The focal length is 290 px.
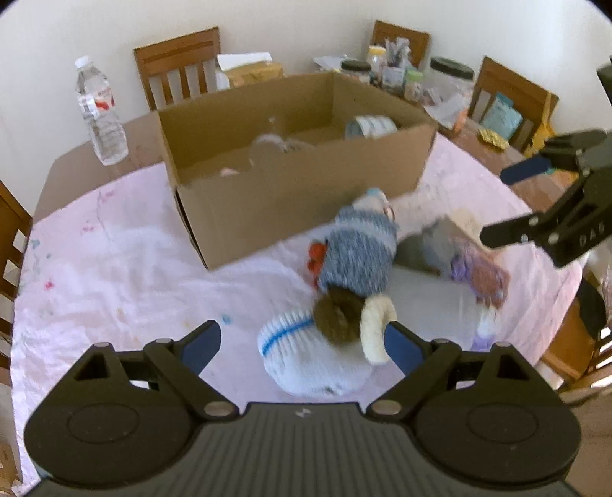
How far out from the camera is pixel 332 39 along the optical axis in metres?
1.20

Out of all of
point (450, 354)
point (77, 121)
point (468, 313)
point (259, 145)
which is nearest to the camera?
point (450, 354)

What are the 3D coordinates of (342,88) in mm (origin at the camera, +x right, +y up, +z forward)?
(63, 269, 393)

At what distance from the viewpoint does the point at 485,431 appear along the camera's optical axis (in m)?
0.04

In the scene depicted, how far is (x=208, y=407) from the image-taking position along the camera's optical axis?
60 millimetres

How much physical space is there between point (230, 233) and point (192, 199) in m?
0.06

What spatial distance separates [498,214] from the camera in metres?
0.34

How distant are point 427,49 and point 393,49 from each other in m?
0.86

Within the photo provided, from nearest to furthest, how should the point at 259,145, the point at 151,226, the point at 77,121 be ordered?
the point at 151,226 < the point at 259,145 < the point at 77,121

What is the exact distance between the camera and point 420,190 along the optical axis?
35.7 centimetres

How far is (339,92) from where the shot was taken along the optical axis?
1.326 ft

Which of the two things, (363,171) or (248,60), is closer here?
(363,171)

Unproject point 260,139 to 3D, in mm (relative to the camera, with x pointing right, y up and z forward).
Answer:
(-55, 151, 340)

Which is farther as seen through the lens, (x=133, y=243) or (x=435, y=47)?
(x=435, y=47)

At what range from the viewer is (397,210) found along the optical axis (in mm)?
334

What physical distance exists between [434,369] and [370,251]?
141mm

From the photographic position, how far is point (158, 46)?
0.84 metres

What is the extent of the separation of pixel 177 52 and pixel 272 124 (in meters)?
0.97

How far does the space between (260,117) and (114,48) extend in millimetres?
1048

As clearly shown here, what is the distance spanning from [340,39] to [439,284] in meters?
1.58

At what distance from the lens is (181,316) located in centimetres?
24.3

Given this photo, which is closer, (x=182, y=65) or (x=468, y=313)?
(x=468, y=313)

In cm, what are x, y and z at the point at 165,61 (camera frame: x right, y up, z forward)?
(-58.9, 84.4, 90.3)
